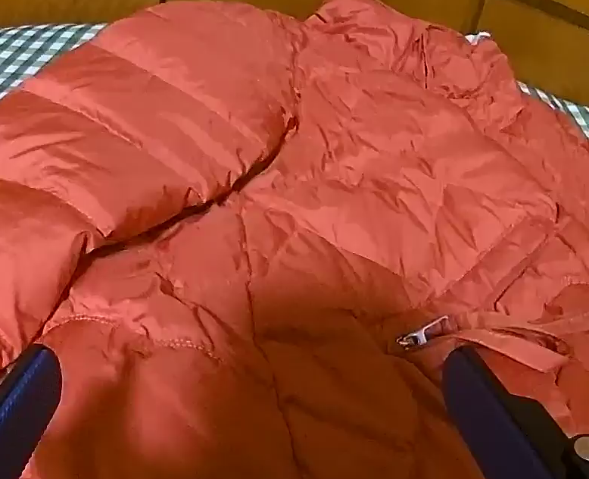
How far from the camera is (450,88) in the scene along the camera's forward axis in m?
0.407

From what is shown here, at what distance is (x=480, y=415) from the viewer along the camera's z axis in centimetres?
8.9

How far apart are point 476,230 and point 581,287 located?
66mm

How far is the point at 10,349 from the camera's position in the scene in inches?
5.82

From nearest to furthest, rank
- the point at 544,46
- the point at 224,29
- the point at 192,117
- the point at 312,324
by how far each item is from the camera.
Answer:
the point at 312,324 → the point at 192,117 → the point at 224,29 → the point at 544,46

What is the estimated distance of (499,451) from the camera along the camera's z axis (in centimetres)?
7.9

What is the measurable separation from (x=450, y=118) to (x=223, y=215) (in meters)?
0.166

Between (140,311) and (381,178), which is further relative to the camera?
(381,178)

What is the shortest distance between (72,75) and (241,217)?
13.9 cm

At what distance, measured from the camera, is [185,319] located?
16.4cm

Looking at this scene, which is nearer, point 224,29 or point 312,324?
point 312,324

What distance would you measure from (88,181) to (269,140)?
13.5 centimetres

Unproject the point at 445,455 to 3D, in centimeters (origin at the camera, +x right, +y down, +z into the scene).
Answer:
(5.0, 6.9, 13.3)

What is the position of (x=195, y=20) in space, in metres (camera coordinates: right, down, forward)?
(-0.076, -0.175, 0.336)

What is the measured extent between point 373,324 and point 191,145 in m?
0.138

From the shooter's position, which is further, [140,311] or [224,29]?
[224,29]

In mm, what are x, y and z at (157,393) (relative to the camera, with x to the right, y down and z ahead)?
(-43, 50, 138)

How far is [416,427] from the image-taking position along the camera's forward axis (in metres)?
0.142

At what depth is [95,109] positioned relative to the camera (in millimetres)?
236

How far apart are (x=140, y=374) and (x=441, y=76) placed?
388 mm

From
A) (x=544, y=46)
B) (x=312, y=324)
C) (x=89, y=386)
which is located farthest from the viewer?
(x=544, y=46)

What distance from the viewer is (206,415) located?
13.5 cm

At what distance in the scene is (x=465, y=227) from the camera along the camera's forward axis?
9.60 inches
